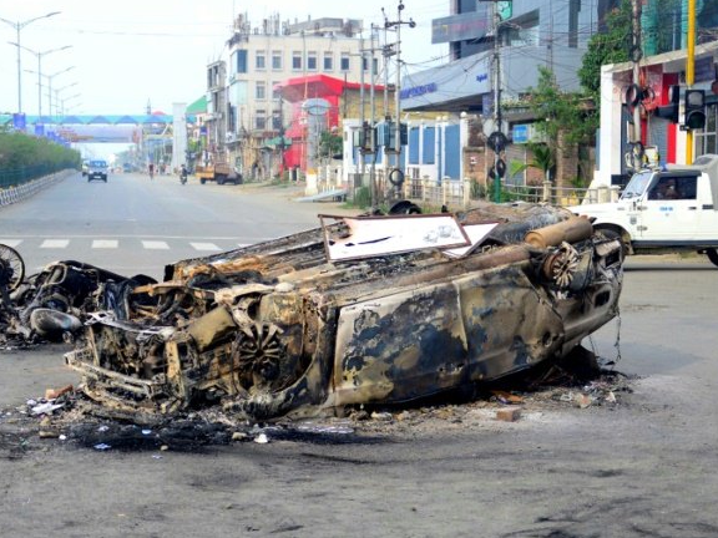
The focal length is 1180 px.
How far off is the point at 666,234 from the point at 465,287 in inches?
514

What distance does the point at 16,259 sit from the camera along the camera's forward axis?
1399 centimetres

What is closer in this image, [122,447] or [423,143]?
[122,447]

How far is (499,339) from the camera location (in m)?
8.87

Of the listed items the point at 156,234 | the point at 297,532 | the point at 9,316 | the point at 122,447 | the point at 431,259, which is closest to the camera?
the point at 297,532

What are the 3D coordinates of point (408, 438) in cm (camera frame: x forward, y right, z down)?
(809, 34, 117)

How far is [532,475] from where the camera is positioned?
708 cm

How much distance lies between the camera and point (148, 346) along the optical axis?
27.8ft

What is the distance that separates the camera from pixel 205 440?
7932 mm

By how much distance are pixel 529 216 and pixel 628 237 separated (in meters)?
10.7

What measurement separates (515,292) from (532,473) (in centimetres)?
213

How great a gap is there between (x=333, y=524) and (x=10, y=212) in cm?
3992

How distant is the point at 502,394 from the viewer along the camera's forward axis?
9.41 meters

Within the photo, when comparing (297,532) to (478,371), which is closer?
(297,532)

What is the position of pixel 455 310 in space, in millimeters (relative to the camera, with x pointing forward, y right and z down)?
(8540, 700, 303)

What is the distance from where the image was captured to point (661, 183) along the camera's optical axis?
20.9 meters

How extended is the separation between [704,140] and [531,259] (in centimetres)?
2635

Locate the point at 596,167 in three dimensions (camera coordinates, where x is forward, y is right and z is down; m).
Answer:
(42.23, 8.54, -3.65)

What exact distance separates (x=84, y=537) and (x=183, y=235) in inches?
980

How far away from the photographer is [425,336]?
8.43 m

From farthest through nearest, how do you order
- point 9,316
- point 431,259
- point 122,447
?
point 9,316 > point 431,259 > point 122,447

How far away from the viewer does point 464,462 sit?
291 inches
